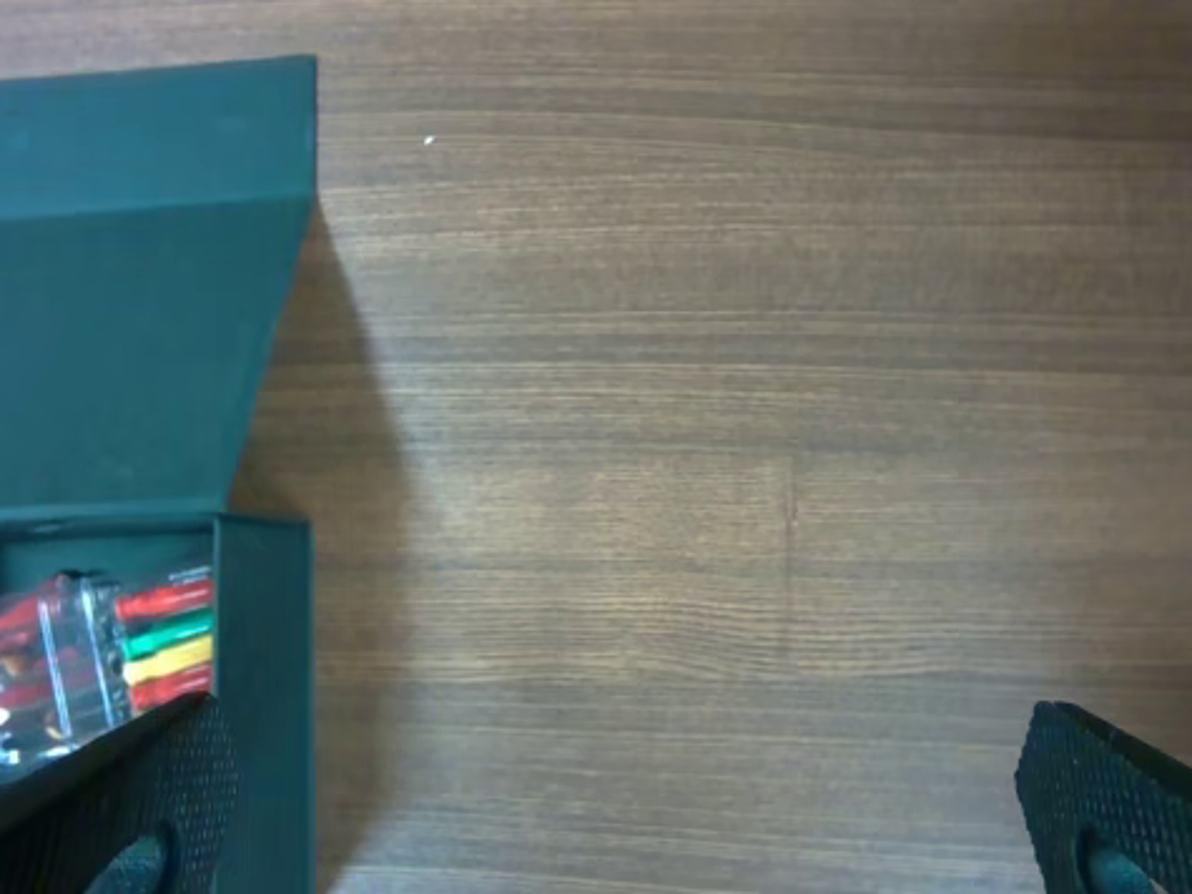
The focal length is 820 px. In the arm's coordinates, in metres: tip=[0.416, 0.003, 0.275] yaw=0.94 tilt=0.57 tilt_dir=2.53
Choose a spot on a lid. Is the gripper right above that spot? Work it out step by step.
Lid: pixel (48, 375)
Going straight down, the gripper lands at: (637, 604)
Offset right in the picture ≈ -0.260 m
Offset up in the picture ≈ 0.098 m
Picture right, in the arm's axes = (cos(yaw), sin(yaw)) = (cos(0.94), sin(0.94)) = (0.590, 0.808)
Picture up, in the arm's axes = (-sin(yaw), cos(yaw)) = (-0.808, 0.590)
Move = offset right · picture right + offset up · picture up = -0.260 · (0.590, 0.808) + 0.098 · (-0.808, 0.590) = (-0.233, -0.152) m
Target = tip + move = (0.416, 0.003) + (-0.233, -0.152) = (0.183, -0.149) m
Length of the move = √((-0.233)² + (-0.152)²) = 0.278 m
Lined up (within 0.02 m)? 0.278 ≥ 0.02, so no
